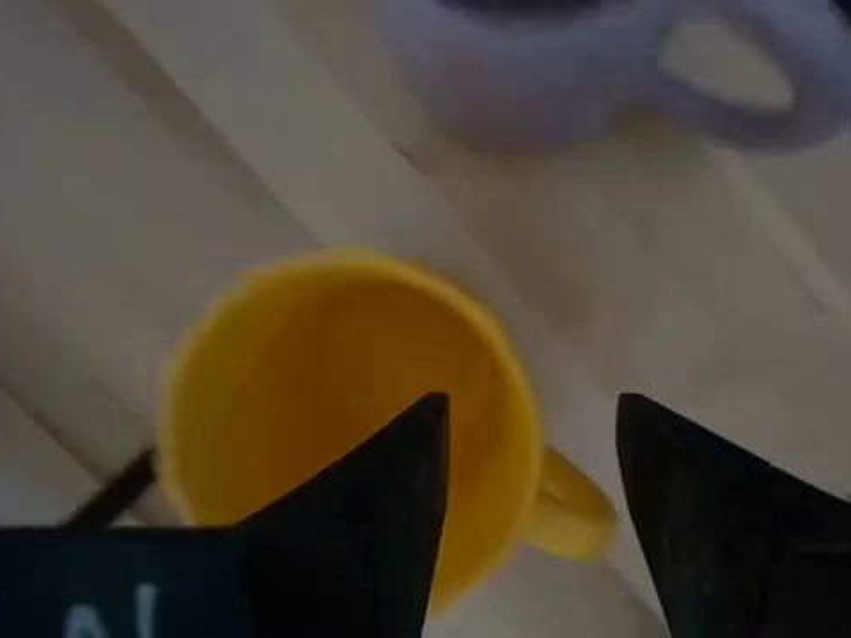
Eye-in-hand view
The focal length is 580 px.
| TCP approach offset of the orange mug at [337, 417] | 8.5cm |
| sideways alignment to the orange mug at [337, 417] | left by 6.6cm |
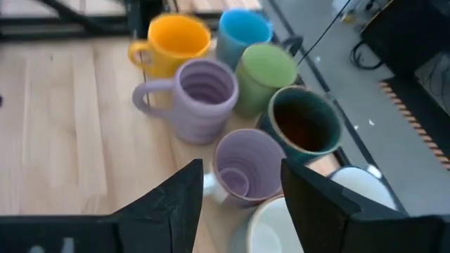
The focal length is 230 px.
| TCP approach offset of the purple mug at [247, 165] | 16.5cm |
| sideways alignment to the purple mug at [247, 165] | right by 2.2cm |
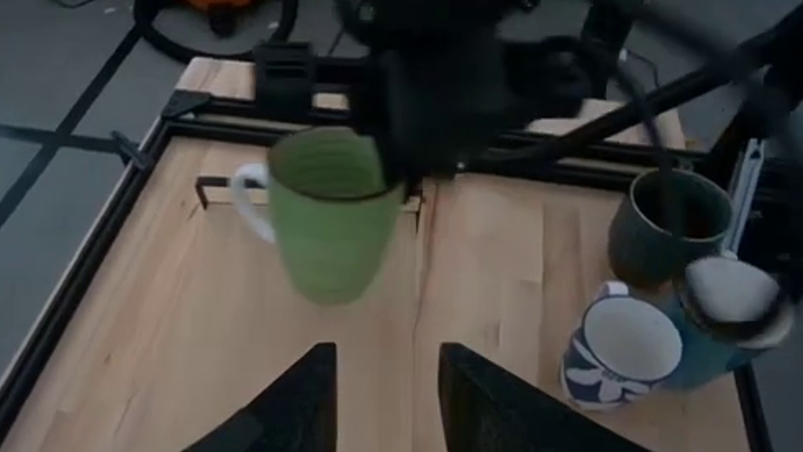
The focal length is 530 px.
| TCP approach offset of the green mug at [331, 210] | 20.1cm |
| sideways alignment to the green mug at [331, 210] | left by 2.0cm |
